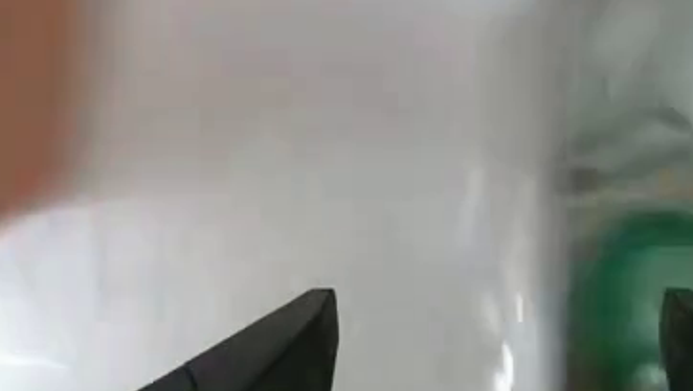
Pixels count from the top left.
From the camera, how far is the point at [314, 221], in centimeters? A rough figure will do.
25 centimeters from the camera.

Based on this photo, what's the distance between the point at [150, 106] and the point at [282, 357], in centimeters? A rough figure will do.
Approximately 20 centimeters.

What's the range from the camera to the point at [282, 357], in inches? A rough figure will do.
Around 3 inches.

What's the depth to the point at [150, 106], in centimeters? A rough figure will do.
Its depth is about 26 centimeters.

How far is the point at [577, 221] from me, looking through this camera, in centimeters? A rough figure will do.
23 centimeters, roughly.

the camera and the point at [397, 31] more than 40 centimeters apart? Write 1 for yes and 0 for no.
0

